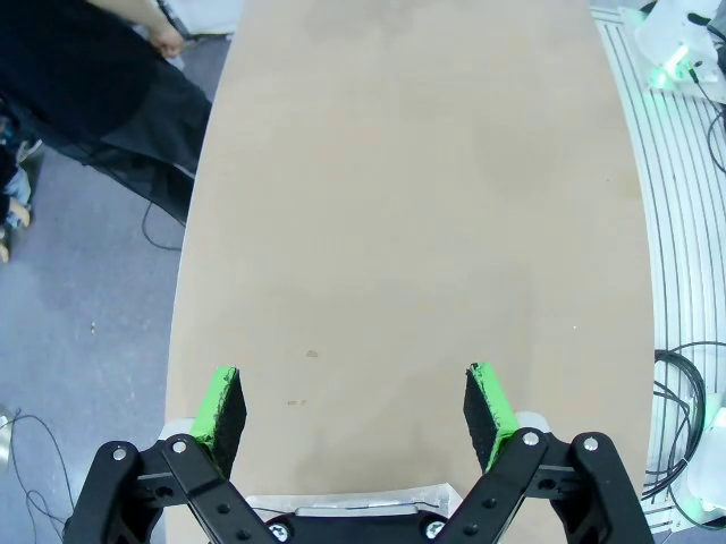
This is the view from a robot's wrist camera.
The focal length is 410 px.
Tell me the distance from the viewpoint to the point at (702,411). (in inches) -> About 18.5 inches.
Looking at this photo, what's the depth of the point at (565,57) (inches)? -> 19.4 inches or so.
Tell me the distance from the viewpoint to the point at (280,113). (in inches) -> Approximately 20.9 inches.
Ranking the point at (385,433) and the point at (61,409) by distance from the camera, which comes out farther? -> the point at (61,409)
